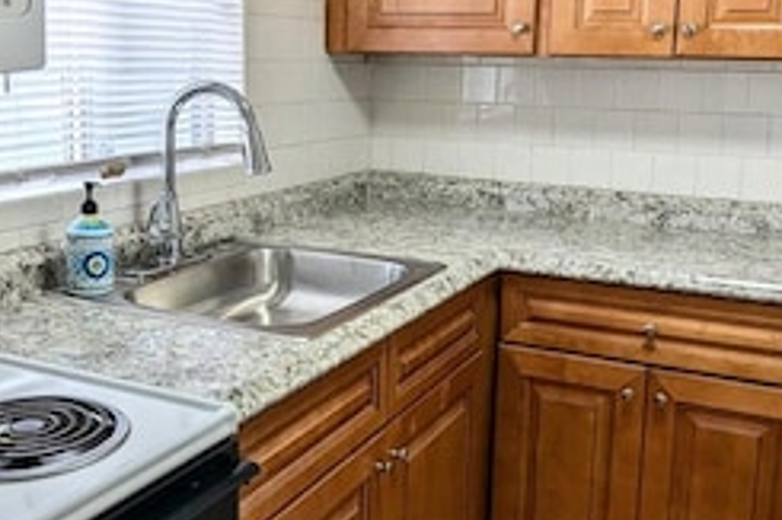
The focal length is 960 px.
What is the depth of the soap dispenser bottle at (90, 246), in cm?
175.1
